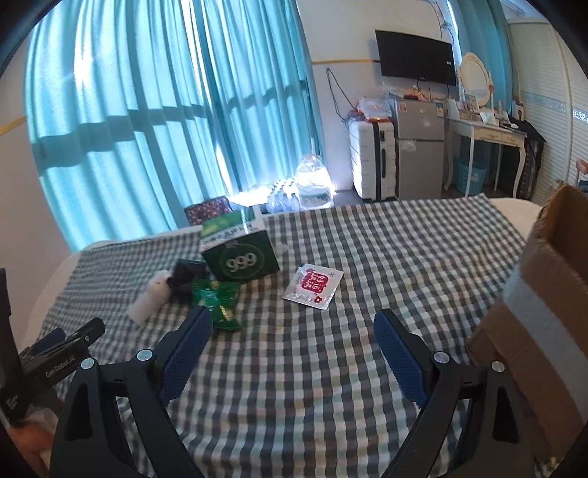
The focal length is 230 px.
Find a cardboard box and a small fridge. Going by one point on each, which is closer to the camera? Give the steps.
Cardboard box: at (235, 246), depth ≈ 27.3 cm
Small fridge: at (419, 121), depth ≈ 119.0 cm
Comparison: 27.3 < 119.0
Closer to the camera: cardboard box
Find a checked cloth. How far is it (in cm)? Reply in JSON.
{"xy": [297, 394], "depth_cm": 18.4}
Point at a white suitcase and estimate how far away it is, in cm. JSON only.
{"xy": [372, 141], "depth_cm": 131.3}
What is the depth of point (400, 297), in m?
0.244
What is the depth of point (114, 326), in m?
0.274
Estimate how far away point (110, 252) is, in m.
0.435
